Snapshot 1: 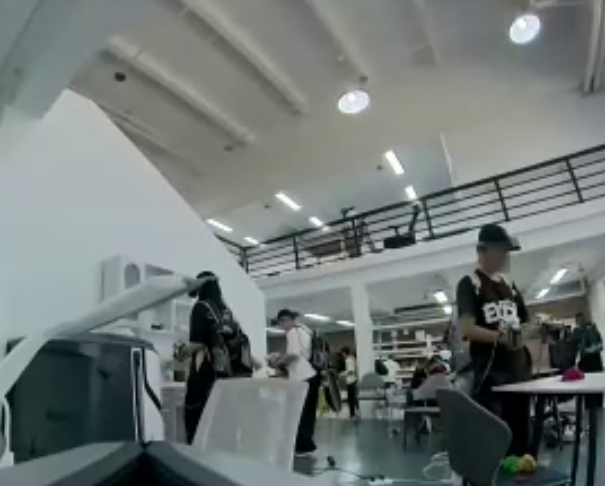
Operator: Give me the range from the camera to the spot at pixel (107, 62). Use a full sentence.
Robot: In camera coordinates, the spot at pixel (107, 62) has a depth of 470 centimetres.
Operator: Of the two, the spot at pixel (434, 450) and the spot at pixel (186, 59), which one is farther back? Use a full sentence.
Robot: In this photo, of the spot at pixel (434, 450) and the spot at pixel (186, 59), the more distant one is the spot at pixel (186, 59).
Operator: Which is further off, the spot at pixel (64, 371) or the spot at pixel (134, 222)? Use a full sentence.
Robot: Given the spot at pixel (64, 371) and the spot at pixel (134, 222), the farther one from the lens is the spot at pixel (134, 222).
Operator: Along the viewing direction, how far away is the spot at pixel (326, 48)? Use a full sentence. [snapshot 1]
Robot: The camera's distance to the spot at pixel (326, 48) comes out to 583 centimetres.
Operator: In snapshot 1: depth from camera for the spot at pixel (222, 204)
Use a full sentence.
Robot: The distance from the camera to the spot at pixel (222, 204) is 789 centimetres.
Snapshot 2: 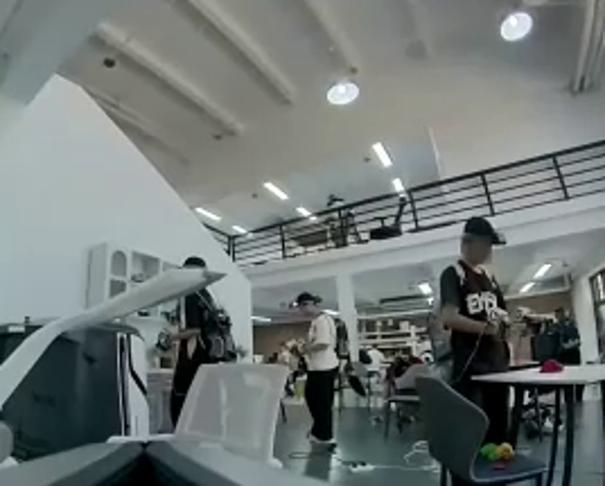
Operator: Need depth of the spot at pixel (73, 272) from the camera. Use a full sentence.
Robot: Along the camera's viewing axis, the spot at pixel (73, 272) is 236 centimetres out.
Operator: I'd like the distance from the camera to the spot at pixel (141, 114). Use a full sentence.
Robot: Seen from the camera, the spot at pixel (141, 114) lies at a depth of 632 centimetres.
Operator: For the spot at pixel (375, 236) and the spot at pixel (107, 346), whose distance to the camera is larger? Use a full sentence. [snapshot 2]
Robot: Between the spot at pixel (375, 236) and the spot at pixel (107, 346), the greater distance from the camera belongs to the spot at pixel (375, 236).
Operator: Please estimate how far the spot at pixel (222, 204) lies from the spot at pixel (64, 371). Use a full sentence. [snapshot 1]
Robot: The distance from the spot at pixel (222, 204) to the spot at pixel (64, 371) is 703 centimetres.
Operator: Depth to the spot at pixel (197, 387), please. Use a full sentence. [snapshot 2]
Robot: The spot at pixel (197, 387) has a depth from the camera of 130 centimetres.
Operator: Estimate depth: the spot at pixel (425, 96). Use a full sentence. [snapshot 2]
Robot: The spot at pixel (425, 96) appears at a camera distance of 621 centimetres.
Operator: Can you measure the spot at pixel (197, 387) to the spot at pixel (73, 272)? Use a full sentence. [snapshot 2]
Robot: As the crow flies, the spot at pixel (197, 387) to the spot at pixel (73, 272) is 184 centimetres.
